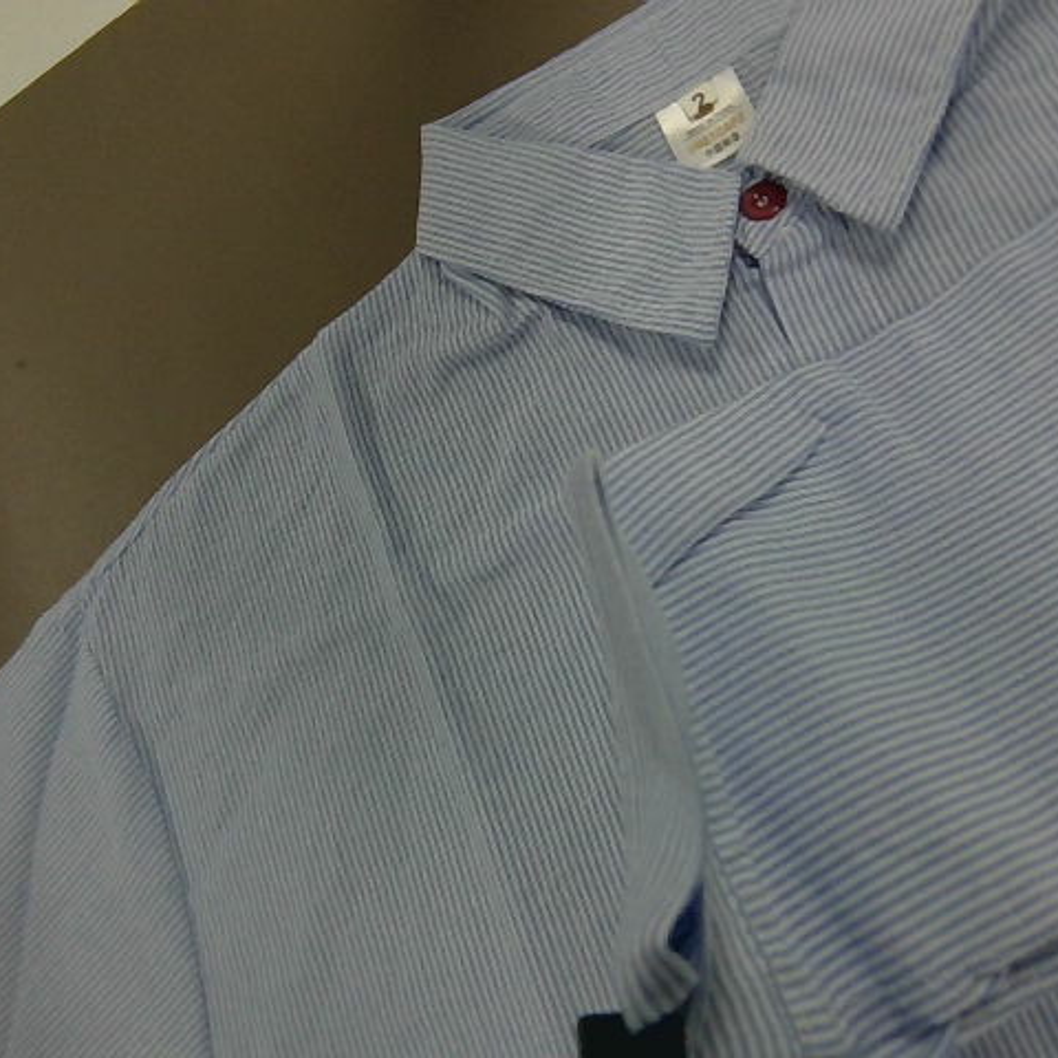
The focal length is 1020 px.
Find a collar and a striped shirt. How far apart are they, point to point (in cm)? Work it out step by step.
Collar: at (600, 232), depth ≈ 31.1 cm
Striped shirt: at (287, 792), depth ≈ 32.1 cm
Difference in the image plane ≈ 19.9 cm
Depth difference = 32.1 − 31.1 = 1.0 cm
Total distance = √(difference in the image plane² + depth difference²) = √(19.9² + 1.0²) = 19.9 cm
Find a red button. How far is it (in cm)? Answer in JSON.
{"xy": [763, 199], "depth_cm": 29.3}
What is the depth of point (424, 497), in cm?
32.1
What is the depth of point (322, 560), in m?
0.331
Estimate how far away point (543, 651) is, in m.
0.295
